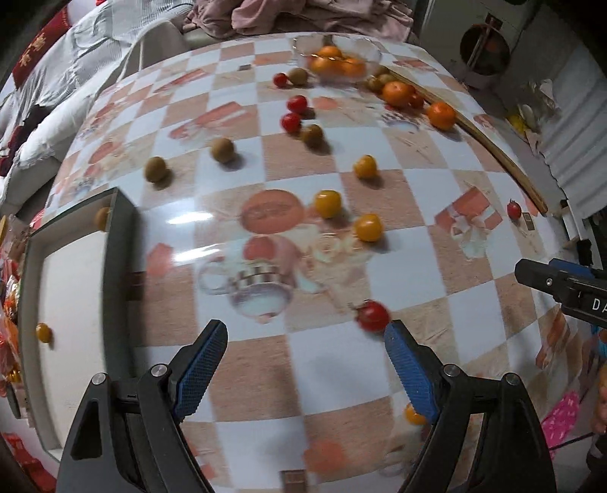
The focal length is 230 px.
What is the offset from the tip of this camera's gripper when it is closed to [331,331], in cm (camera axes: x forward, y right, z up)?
(3.0, 1.8, -1.6)

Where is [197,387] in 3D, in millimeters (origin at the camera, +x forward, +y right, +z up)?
(75, -42, -50)

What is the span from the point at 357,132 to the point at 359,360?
0.22 meters

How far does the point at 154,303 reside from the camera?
0.16m

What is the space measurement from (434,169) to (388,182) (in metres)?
0.07

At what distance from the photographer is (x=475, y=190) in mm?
205

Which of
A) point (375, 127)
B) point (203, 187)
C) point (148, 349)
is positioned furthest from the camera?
point (375, 127)

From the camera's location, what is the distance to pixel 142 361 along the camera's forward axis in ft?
0.48

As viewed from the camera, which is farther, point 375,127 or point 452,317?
point 375,127

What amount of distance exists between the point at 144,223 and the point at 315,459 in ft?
0.82

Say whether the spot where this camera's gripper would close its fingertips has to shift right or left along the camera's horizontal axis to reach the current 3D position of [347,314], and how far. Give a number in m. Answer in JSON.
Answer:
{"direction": "right", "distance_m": 0.030}

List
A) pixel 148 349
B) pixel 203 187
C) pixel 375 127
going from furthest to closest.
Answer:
1. pixel 375 127
2. pixel 203 187
3. pixel 148 349

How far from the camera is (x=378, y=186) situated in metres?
0.20

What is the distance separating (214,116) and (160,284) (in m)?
0.20

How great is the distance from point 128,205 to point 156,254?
6.4 centimetres

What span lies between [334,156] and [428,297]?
15.3 centimetres

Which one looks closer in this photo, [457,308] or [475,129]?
[457,308]

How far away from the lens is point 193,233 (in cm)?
18.1

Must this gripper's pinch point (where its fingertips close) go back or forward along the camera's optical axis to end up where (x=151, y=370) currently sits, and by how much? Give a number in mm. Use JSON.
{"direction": "back", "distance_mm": 64}

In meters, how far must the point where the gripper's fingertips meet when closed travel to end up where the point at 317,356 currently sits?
0.04

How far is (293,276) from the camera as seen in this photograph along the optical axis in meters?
0.17

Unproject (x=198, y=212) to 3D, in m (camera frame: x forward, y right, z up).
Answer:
(0.187, -0.094, 0.041)

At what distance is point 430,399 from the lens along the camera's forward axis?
0.06 metres

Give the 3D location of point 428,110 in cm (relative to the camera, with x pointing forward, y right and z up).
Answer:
(22.5, 15.6, 19.1)

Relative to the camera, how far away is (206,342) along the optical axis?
9.0 centimetres

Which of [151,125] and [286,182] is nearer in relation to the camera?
[286,182]

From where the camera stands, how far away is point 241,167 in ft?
0.67
